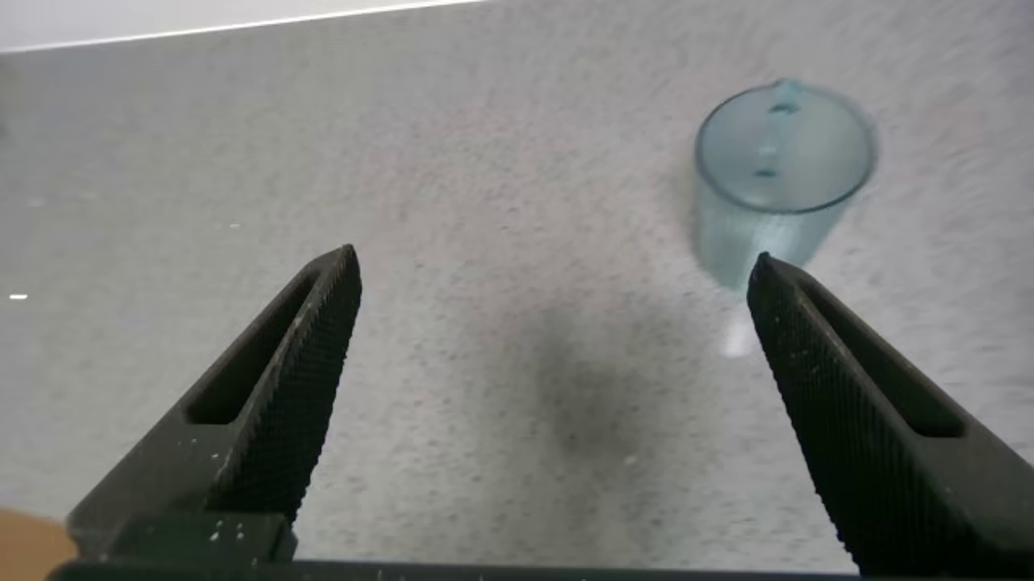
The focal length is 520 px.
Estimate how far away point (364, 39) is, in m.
0.578
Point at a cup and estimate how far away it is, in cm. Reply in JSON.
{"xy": [787, 136], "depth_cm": 31.6}
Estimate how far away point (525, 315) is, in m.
0.379
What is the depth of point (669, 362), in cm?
33.9
